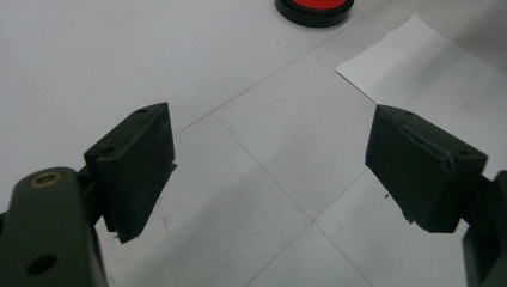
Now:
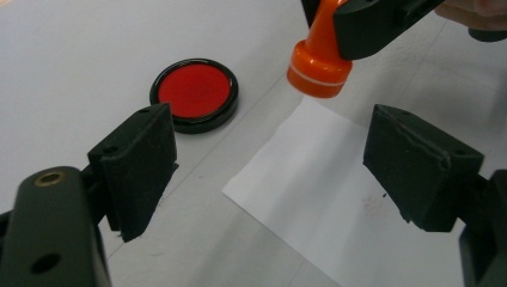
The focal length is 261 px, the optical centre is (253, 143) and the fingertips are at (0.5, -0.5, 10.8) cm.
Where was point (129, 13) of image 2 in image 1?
out of view
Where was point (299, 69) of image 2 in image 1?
out of view
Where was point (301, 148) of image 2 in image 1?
[406, 52]
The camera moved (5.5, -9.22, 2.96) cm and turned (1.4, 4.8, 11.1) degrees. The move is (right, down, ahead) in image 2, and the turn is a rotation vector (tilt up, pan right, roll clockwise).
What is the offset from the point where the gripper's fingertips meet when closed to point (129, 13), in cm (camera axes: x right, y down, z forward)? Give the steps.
Same point in image 1: out of view, so can't triangulate
Estimated depth ≈ 27.3 cm
Right of the camera ≈ -13.1 cm
Down from the camera ≈ -13.8 cm
Offset = (right, down, depth) - fingertips = (-13.1, -13.8, 27.3) - (0.5, -0.5, 10.8) = (-13.6, -13.3, 16.5) cm
Between the fingers? no
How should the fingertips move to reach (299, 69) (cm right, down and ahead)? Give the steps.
Same point in image 1: out of view, so can't triangulate
Estimated depth ≈ 10.8 cm
Right of the camera = (x - centre x) * depth / focal length = (299 - 253) * 10.8 / 261 = 1.9 cm
Down from the camera = (y - centre y) * depth / focal length = (69 - 143) * 10.8 / 261 = -3.1 cm
Offset = (right, down, depth) - fingertips = (1.9, -3.1, 10.8) - (0.5, -0.5, 10.8) = (1.4, -2.6, 0.0) cm
Between the fingers? no
